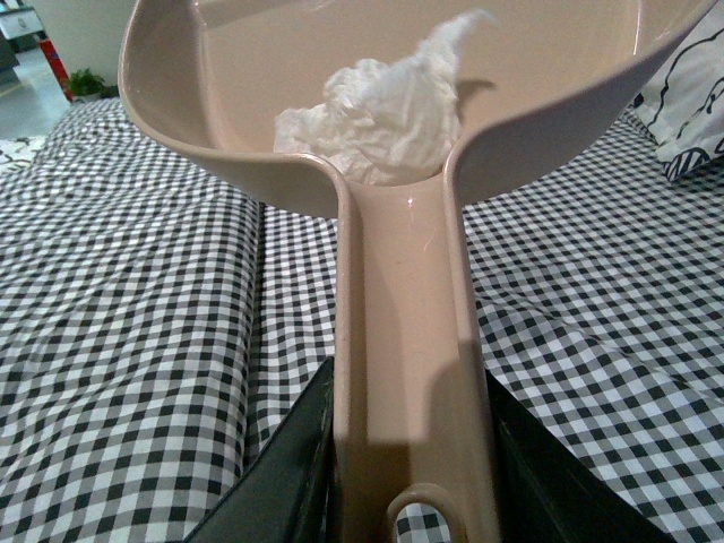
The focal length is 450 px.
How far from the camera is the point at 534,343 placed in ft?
1.470

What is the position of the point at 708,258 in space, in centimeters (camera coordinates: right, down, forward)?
(40.7, -2.2, 52.2)

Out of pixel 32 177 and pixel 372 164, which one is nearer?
pixel 372 164

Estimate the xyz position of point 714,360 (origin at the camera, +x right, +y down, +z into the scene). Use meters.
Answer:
(0.322, 0.075, 0.407)

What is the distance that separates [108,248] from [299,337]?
0.918 feet

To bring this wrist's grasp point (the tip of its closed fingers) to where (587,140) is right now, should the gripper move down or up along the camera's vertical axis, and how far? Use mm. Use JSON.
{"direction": "up", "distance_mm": 58}

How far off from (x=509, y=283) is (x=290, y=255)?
31.4cm

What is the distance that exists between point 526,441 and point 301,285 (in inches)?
21.20

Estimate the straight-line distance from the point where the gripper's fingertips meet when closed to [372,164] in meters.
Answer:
0.074

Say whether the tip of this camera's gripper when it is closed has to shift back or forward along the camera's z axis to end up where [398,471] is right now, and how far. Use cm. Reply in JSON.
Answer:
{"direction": "back", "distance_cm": 2.0}

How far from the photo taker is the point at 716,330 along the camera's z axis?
17.10 inches

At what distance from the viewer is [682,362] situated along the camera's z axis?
16.19 inches

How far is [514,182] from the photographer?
127 mm

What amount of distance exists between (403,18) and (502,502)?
18.5 cm

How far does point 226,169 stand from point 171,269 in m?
0.435

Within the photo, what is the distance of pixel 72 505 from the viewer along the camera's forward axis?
29.2 centimetres

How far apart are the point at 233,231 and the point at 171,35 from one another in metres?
0.415

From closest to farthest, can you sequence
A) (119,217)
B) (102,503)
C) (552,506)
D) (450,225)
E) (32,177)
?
(552,506) → (450,225) → (102,503) → (119,217) → (32,177)

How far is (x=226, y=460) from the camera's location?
33.2 centimetres

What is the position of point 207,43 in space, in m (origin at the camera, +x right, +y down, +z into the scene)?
(-0.076, -0.116, 0.222)

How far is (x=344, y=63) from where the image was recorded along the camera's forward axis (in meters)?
0.191

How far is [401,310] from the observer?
0.330 feet

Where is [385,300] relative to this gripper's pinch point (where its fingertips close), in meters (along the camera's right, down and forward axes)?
(-0.003, -0.016, 0.001)

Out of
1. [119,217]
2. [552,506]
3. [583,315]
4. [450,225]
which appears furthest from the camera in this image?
[119,217]

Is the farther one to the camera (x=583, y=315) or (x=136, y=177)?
(x=136, y=177)

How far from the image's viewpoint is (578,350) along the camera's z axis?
0.427 m
